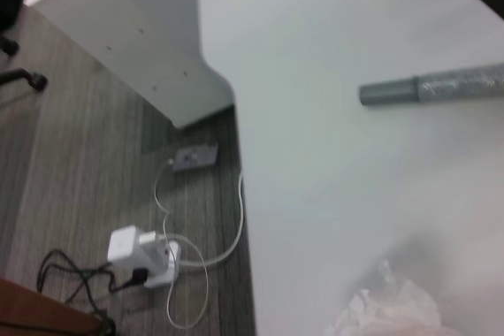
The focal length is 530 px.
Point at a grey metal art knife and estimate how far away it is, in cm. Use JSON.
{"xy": [469, 82], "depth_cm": 26.5}
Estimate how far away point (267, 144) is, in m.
0.320
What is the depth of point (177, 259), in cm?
140.2
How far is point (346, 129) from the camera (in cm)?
29.8
